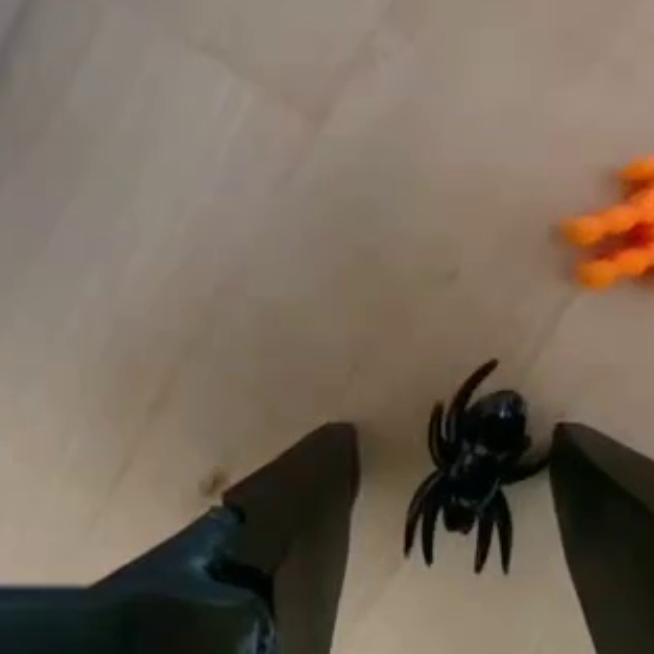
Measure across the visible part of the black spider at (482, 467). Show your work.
Physical size ≈ 1.6 cm
Endpoints: (431, 455), (527, 478)
Size in the image = sqrt((527 - 431)^2 + (478 - 455)^2) = 99 px
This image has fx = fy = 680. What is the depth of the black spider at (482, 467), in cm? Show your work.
Distance from the camera = focal length * physical size / size in the image = 680 * 1.6 / 99 = 11.0 cm
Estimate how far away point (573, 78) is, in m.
0.10
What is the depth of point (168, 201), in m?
0.10
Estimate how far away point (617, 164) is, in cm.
10.1
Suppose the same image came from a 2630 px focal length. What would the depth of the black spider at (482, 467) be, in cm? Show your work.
Distance from the camera = focal length * physical size / size in the image = 2630 * 1.6 / 99 = 42.5 cm
